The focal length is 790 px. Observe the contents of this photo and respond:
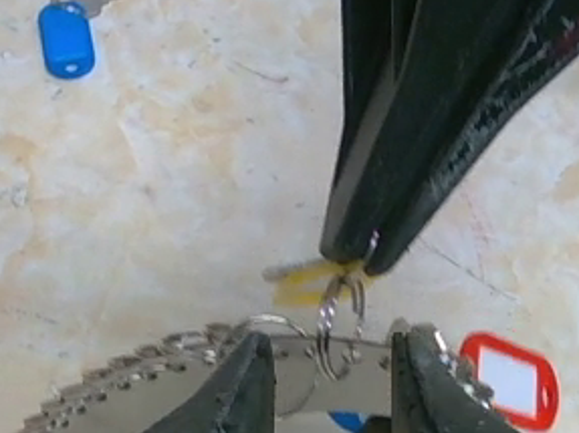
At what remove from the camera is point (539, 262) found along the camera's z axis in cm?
31.1

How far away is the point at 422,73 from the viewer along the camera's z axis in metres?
0.127

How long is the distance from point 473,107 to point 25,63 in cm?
28.0

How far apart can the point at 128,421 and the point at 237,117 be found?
192 millimetres

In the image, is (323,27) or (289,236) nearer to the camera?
(289,236)

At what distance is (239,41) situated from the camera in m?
0.379

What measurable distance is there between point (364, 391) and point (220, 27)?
0.259 m

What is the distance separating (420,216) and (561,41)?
3.8 centimetres

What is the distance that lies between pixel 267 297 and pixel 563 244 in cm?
12.4

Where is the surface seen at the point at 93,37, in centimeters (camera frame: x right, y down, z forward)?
(-9.1, -8.3, 37.5)

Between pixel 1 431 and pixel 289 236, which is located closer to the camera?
pixel 1 431

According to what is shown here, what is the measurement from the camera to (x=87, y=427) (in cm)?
18.2

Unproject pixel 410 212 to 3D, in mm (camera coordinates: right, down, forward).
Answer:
(21, -1, 139)

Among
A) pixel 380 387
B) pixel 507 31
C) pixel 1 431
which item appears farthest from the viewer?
pixel 1 431

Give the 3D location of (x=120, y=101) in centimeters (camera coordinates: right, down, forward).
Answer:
(-7.4, -5.0, 35.1)

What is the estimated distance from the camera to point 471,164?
13.4cm

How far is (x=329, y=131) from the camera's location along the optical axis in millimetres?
348

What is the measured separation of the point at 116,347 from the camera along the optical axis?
27.8 cm

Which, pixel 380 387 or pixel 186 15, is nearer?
pixel 380 387

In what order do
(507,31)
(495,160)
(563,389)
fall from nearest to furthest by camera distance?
1. (507,31)
2. (563,389)
3. (495,160)

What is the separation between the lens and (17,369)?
271 mm

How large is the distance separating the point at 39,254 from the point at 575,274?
0.208 m

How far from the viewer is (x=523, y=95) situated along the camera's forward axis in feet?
0.415
